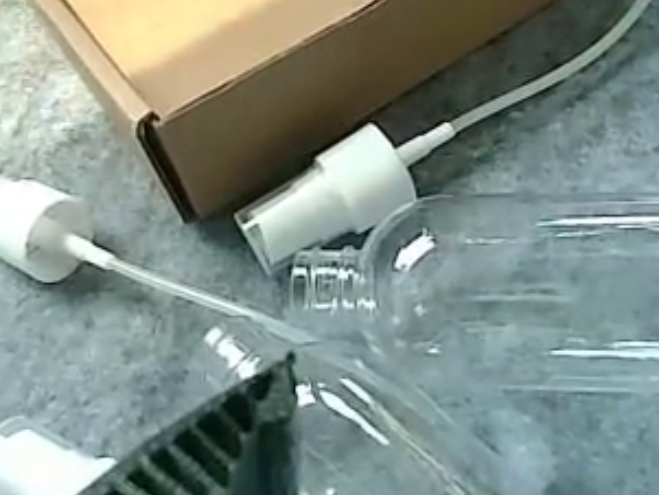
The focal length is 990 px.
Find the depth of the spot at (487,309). About 9.2 inches
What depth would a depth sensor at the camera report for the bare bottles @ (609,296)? About 9.0 inches
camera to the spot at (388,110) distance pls About 10.5 inches
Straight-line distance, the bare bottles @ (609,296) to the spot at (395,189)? About 2.2 inches
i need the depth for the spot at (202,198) About 9.7 inches
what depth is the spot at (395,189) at About 9.3 inches
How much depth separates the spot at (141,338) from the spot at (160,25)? About 2.1 inches
